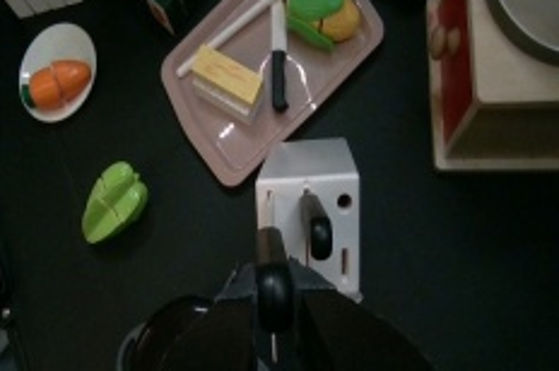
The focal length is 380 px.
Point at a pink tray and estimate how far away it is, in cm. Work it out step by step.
Pixel: (232, 150)
Opposite edges: (216, 7), (317, 107)
Span in pixels = √((317 - 216)² + (107 - 7)²) = 142 px
True span ≈ 15.2 cm
Distance = focal length · true span / span in pixels = 380 · 15.2 / 142 = 40.7 cm
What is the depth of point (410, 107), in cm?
39.1
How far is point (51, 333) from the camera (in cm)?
41.1
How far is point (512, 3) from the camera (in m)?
0.272
